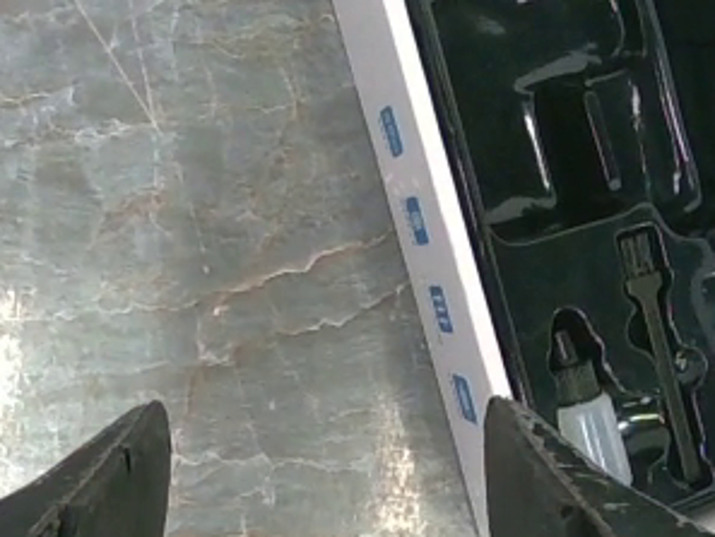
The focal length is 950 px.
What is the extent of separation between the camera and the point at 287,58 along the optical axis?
1.069 ft

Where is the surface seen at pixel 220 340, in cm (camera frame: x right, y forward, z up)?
(-4.6, 31.8, -2.5)

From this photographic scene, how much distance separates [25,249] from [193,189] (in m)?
0.058

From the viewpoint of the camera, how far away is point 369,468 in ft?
1.076

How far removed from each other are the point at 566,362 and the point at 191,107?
0.148 m

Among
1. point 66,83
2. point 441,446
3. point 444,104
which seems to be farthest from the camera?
point 441,446

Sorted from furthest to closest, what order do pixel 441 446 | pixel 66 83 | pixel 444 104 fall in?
1. pixel 441 446
2. pixel 66 83
3. pixel 444 104

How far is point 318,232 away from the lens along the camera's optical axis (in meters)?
0.326

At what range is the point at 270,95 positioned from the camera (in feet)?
1.063

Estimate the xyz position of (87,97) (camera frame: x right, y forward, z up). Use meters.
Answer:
(-0.089, 0.310, 0.056)

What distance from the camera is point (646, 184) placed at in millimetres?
336

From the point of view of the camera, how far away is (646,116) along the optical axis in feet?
1.109

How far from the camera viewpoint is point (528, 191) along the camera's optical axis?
1.095 ft

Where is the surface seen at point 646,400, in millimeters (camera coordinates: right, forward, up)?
(90, 296, -42)

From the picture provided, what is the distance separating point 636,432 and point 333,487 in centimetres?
10.3

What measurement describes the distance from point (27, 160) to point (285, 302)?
0.096 metres

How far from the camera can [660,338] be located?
0.978 ft

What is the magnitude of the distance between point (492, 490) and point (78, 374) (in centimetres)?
20.2

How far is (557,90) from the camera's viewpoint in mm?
334

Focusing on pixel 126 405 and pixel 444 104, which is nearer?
pixel 444 104

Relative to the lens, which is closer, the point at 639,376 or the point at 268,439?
the point at 639,376

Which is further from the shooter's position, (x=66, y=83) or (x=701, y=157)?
(x=701, y=157)

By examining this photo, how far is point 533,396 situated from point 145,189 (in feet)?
0.467
